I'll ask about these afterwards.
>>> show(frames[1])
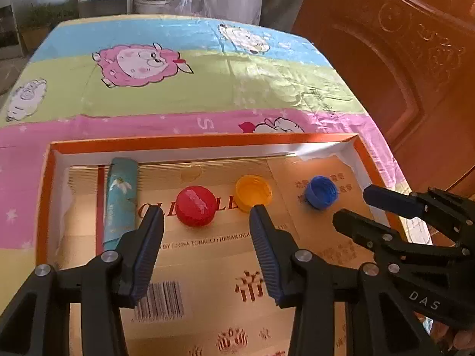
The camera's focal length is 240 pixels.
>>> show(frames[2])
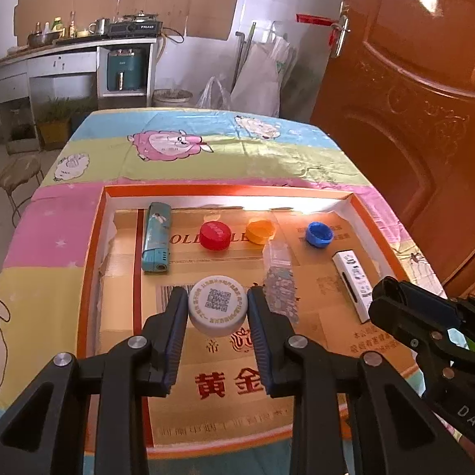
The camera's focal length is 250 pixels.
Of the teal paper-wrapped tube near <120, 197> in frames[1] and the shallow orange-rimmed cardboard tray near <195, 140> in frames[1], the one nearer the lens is the teal paper-wrapped tube.
